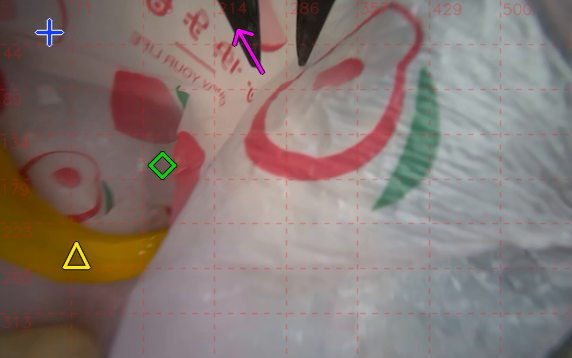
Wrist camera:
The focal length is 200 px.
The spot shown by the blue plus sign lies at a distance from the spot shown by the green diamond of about 11.1 centimetres.
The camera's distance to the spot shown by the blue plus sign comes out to 14.0 centimetres.
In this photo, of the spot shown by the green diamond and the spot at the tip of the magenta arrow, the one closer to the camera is the spot at the tip of the magenta arrow.
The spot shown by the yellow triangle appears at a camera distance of 13.3 centimetres.
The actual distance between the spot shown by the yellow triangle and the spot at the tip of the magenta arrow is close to 16.8 centimetres.
